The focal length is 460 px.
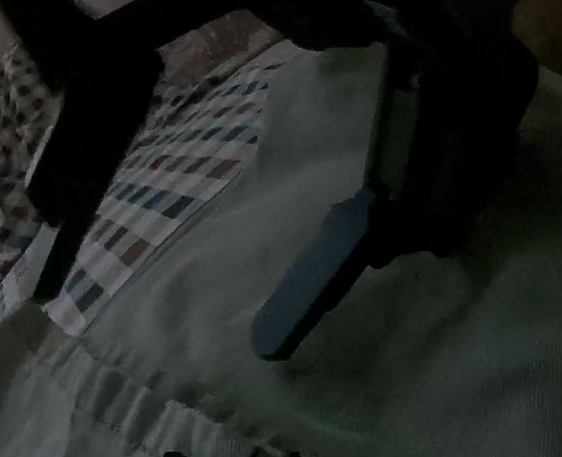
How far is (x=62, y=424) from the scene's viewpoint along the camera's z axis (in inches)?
6.93

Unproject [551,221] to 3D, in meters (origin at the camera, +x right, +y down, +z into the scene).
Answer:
(0.097, -0.008, 0.146)

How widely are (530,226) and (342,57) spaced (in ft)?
0.466

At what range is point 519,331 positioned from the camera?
0.123 m

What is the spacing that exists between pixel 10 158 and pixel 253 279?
70.6 cm

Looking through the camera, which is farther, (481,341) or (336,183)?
(336,183)

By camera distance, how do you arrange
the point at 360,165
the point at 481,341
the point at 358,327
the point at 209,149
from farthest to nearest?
the point at 209,149 → the point at 360,165 → the point at 358,327 → the point at 481,341

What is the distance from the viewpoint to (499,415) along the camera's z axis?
107 millimetres

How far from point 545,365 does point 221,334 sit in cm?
12.7

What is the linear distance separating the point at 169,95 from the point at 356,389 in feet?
2.267

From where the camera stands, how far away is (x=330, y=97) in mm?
246

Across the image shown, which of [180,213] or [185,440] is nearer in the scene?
[185,440]

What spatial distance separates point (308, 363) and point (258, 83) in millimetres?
461

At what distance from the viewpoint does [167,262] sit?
269 mm

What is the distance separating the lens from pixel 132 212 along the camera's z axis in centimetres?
41.9

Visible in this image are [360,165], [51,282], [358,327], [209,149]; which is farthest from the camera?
[209,149]

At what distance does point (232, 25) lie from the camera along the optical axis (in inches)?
30.18

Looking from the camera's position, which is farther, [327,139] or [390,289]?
[327,139]

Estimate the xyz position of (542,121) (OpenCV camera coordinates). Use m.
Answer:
(0.113, -0.054, 0.177)

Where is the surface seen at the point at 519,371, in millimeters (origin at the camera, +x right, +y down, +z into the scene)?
(68, 35, 113)

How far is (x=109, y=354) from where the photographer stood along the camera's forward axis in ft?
0.709

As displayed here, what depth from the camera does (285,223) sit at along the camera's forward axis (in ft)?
0.755

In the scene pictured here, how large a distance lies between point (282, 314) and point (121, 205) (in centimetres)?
35.6
